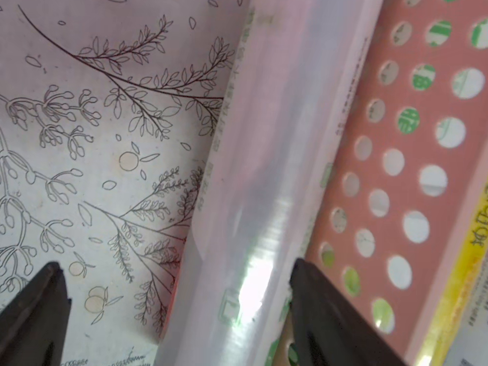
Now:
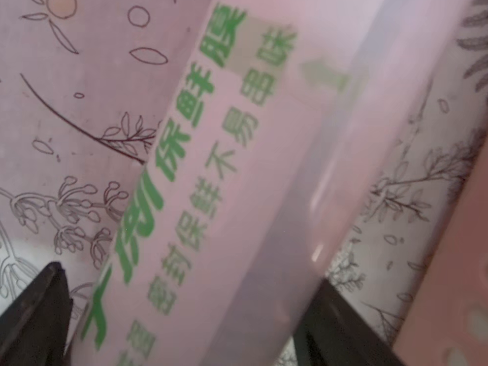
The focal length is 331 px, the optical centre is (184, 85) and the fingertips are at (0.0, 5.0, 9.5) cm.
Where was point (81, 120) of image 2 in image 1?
[62, 41]
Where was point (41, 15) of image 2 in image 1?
out of view
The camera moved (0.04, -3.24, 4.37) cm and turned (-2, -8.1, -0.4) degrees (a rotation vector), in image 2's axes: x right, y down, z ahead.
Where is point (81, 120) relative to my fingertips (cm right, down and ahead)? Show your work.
Match in image 1: (62, 41)
Lens distortion: small
With the camera's turn undone = (62, 41) rotated by (2, 8.1, 0.4) degrees = (113, 31)
Parallax in y = 31 - 120 = -89 px
Pixels from centre = 31 - 85 = -54 px
Depth = (focal length * move down - pixels from centre * move ahead) / parallax = (331 * (-3.24) - (-54) * 4.37) / (-89) = (-1072.44 - (-235.98)) / (-89) = -836.46 / (-89) = 9.4 cm
Right of the camera = (x - centre x) * depth / focal length = (81 - 184) * 9.4 / 331 = -2.9 cm
Down from the camera = (y - centre y) * depth / focal length = (120 - 85) * 9.4 / 331 = 1.0 cm
From the fingertips = (right, down, depth) - fingertips = (-2.9, 1.0, 9.4) - (0.0, 5.0, 9.5) = (-2.9, -4.0, -0.1) cm
Would the fingertips close on that exact spot? no
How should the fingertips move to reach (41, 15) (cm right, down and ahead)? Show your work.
Match in image 1: out of view, so can't triangulate
Estimated depth ≈ 9.4 cm
Right of the camera = (x - centre x) * depth / focal length = (41 - 184) * 9.4 / 331 = -4.1 cm
Down from the camera = (y - centre y) * depth / focal length = (15 - 85) * 9.4 / 331 = -2.0 cm
From the fingertips = (right, down, depth) - fingertips = (-4.1, -2.0, 9.4) - (0.0, 5.0, 9.5) = (-4.1, -7.0, -0.1) cm
Would the fingertips close on that exact spot? no
